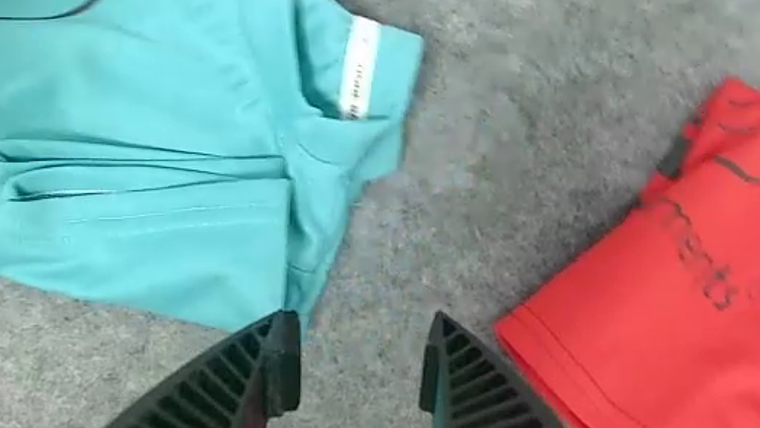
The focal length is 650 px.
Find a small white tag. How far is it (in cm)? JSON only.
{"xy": [364, 35], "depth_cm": 25.3}
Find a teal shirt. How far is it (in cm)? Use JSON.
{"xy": [119, 112], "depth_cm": 25.8}
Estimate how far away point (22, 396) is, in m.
0.268
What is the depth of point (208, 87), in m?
0.263
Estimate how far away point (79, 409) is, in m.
0.271
